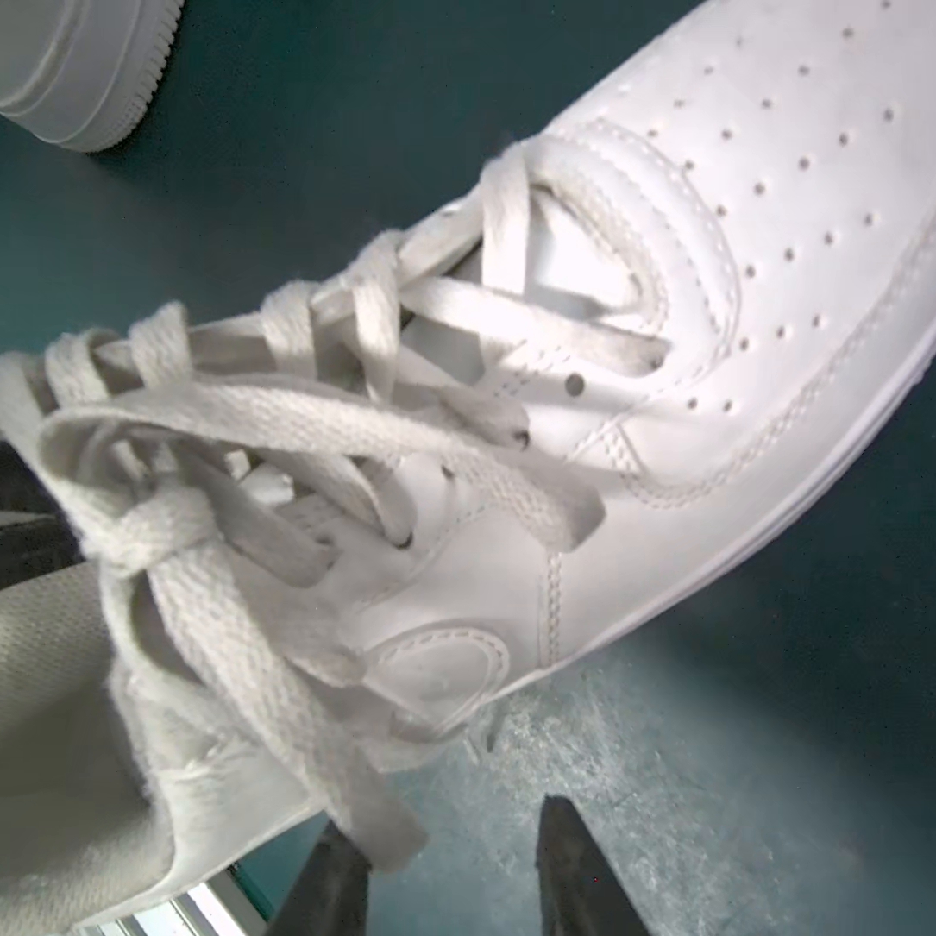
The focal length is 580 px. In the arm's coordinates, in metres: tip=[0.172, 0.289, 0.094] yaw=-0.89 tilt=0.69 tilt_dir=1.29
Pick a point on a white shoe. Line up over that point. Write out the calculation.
White shoe: at (714, 260)
Spot straight below the gripper: (429, 844)
Error right in the picture: about 0.045 m
Error up in the picture: about 0.094 m
Picture right, in the arm's axes = (cos(yaw), sin(yaw)) = (cos(-0.89), sin(-0.89)) = (0.629, -0.777)
Picture up, in the arm's axes = (-sin(yaw), cos(yaw)) = (0.777, 0.629)
Move = error right * picture right + error up * picture up = 0.045 * (0.629, -0.777) + 0.094 * (0.777, 0.629) = (0.101, 0.024) m
Goal = tip + move = (0.172, 0.289) + (0.101, 0.024) = (0.273, 0.313) m
Distance to move = sqrt(0.101^2 + 0.024^2) = 0.104 m
Lined up before moving (within 0.02 m)? 0.104 >= 0.02, so no
